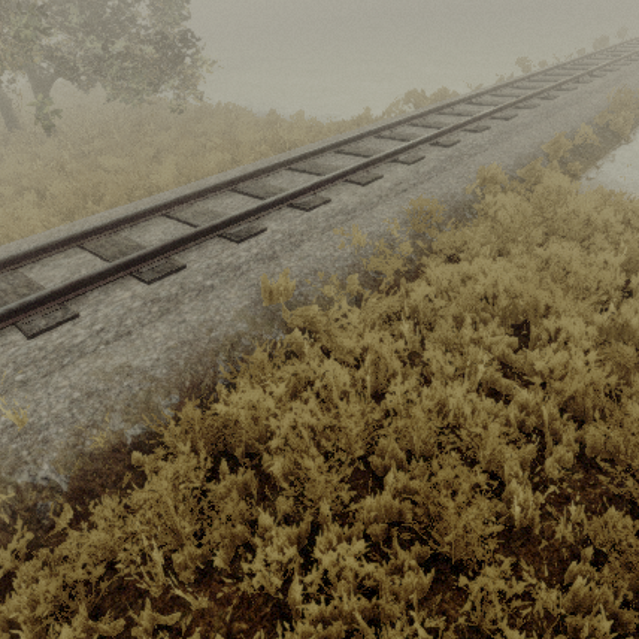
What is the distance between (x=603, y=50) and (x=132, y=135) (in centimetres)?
1992

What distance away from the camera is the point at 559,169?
30.8 ft

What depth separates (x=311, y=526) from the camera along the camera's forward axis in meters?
3.88

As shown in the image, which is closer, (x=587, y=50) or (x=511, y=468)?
(x=511, y=468)

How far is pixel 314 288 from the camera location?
6109mm

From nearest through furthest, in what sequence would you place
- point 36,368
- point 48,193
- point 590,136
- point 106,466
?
1. point 106,466
2. point 36,368
3. point 590,136
4. point 48,193

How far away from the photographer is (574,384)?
397cm

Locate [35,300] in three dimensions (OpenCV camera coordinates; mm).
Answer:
(-3177, -214, 5757)

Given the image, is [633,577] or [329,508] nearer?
[633,577]

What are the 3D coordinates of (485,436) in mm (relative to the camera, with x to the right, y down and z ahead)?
(1412, 984, 3897)

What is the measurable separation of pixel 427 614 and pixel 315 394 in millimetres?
2085

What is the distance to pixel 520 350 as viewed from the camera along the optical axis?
518 cm

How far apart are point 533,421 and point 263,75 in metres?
31.3

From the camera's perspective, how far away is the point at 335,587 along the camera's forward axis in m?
3.31

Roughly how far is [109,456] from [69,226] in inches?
225

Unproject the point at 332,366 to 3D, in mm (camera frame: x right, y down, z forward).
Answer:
(143, 449, 4595)

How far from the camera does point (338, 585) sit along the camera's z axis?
3.05m

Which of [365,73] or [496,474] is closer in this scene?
[496,474]

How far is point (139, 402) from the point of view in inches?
187

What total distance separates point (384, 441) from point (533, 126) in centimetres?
1054

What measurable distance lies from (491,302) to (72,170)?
431 inches

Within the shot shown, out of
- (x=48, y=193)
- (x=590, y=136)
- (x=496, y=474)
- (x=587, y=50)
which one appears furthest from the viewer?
(x=587, y=50)
